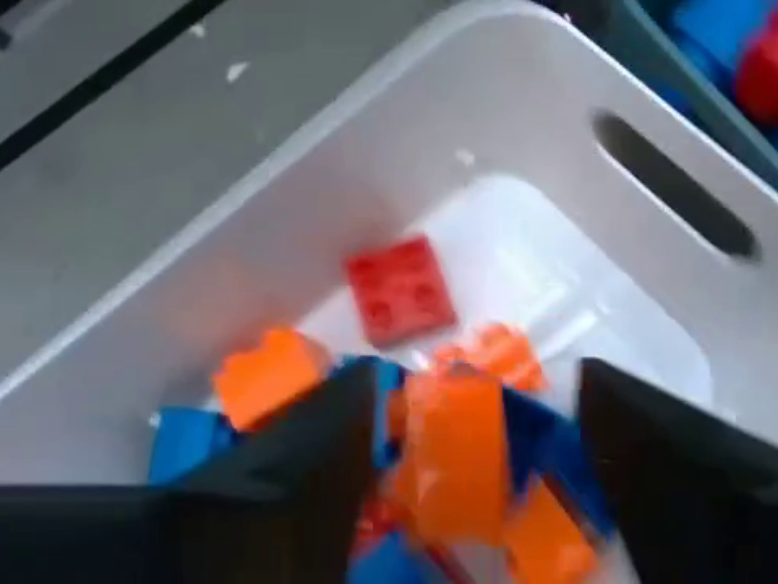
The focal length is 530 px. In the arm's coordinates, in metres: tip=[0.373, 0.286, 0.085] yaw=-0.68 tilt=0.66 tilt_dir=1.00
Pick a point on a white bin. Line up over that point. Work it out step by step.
White bin: pixel (717, 331)
Going straight down, the gripper lands at: (478, 402)
Offset right in the image ≈ 0.079 m
Offset up in the image ≈ 0.025 m
Image right, in the arm's axes = (cos(yaw), sin(yaw)) = (cos(-0.68), sin(-0.68)) = (0.778, -0.629)
Image up, in the arm's axes = (-sin(yaw), cos(yaw)) = (0.629, 0.778)
Move = offset right × image right + offset up × image up = 0.079 × (0.778, -0.629) + 0.025 × (0.629, 0.778) = (0.077, -0.030) m
Target = tip + move = (0.373, 0.286) + (0.077, -0.030) = (0.450, 0.256) m
Distance to move = √(0.077² + (-0.030)²) = 0.083 m
Already lined up (within 0.02 m)? 0.083 ≥ 0.02, so no
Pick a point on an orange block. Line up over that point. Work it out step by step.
Orange block: pixel (457, 455)
Going straight down, the gripper lands at: (478, 402)
Offset right in the image ≈ -0.006 m
Offset up in the image ≈ -0.014 m
Image right, in the arm's axes = (cos(yaw), sin(yaw)) = (cos(-0.68), sin(-0.68)) = (0.778, -0.629)
Image up, in the arm's axes = (-sin(yaw), cos(yaw)) = (0.629, 0.778)
Move = offset right × image right + offset up × image up = -0.006 × (0.778, -0.629) + (-0.014) × (0.629, 0.778) = (-0.013, -0.007) m
Target = tip + move = (0.373, 0.286) + (-0.013, -0.007) = (0.360, 0.279) m
Distance to move = √((-0.013)² + (-0.007)²) = 0.015 m
Already lined up (within 0.02 m)? 0.015 < 0.02, so yes
